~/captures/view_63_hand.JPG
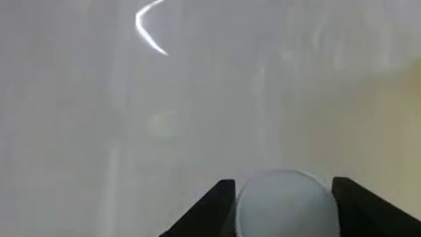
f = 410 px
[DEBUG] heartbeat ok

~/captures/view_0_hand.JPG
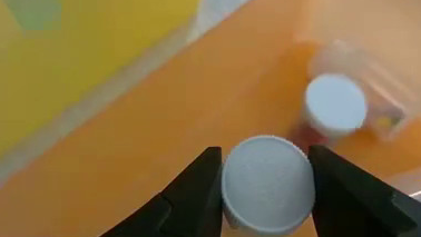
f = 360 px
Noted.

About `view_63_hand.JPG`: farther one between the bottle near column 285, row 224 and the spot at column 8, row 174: the spot at column 8, row 174
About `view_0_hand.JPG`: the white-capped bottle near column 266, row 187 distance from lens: 9.4 cm
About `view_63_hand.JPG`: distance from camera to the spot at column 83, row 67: 22.6 cm
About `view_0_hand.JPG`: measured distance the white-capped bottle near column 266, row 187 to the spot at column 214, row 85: 12.5 cm
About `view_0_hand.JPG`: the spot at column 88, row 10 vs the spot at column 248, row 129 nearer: the spot at column 88, row 10
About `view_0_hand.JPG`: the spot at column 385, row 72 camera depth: 20.5 cm
